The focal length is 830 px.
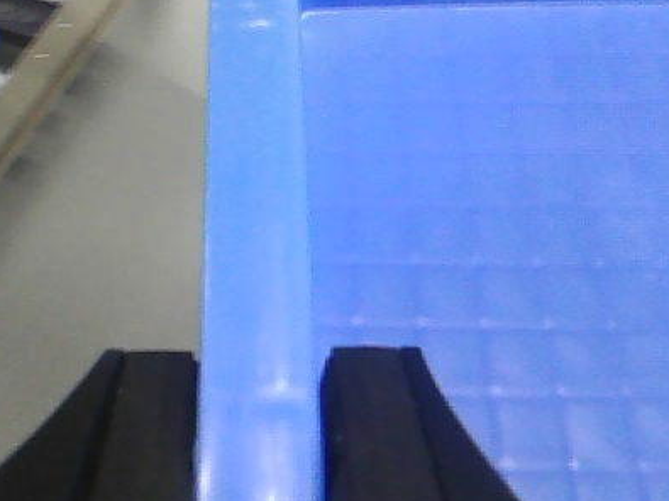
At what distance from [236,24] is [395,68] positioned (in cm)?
20.7

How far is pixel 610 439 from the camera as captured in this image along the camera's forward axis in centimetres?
27.8

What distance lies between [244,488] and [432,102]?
0.236 m

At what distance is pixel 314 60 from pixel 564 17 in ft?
0.308

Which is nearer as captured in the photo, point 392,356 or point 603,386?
point 392,356

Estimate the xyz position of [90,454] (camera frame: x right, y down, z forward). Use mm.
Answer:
(-26, 22, 89)

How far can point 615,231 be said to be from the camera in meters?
0.301

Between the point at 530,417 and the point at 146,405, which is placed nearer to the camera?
the point at 146,405

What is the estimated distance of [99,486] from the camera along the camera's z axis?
88 millimetres

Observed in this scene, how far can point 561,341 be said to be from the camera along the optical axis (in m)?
0.294

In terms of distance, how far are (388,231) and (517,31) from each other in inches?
3.62

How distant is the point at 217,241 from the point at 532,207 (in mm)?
219

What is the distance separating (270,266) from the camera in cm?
9.8

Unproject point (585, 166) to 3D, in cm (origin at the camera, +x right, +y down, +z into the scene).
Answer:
(8.9, -3.1, 31.1)

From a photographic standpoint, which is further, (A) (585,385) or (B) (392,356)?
(A) (585,385)

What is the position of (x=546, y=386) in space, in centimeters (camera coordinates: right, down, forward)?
(6.8, 4.3, 28.8)

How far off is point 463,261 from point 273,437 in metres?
0.191

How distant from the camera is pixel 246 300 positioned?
0.096 m

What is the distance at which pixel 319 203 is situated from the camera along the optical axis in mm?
311

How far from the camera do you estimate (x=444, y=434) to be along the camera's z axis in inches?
3.88

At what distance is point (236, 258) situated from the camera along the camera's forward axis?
98 millimetres
